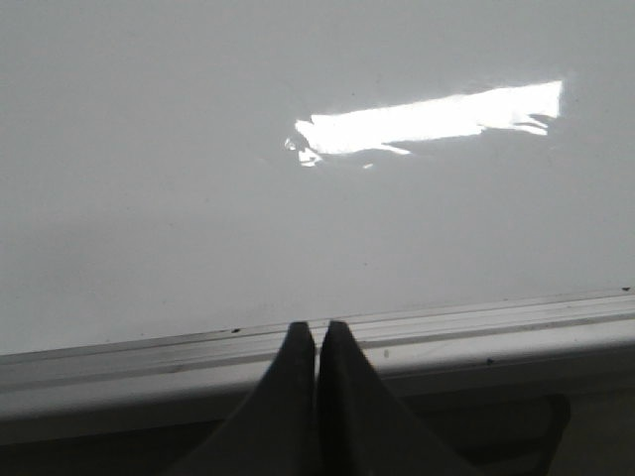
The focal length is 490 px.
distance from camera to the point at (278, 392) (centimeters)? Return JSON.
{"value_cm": 8.1}

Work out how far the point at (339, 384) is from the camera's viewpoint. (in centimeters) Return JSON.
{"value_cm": 8.5}

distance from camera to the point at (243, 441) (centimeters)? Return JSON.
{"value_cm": 6.7}

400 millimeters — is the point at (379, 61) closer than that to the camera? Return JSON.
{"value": true}

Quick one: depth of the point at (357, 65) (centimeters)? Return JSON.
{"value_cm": 21.9}

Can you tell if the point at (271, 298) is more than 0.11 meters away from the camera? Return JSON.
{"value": true}

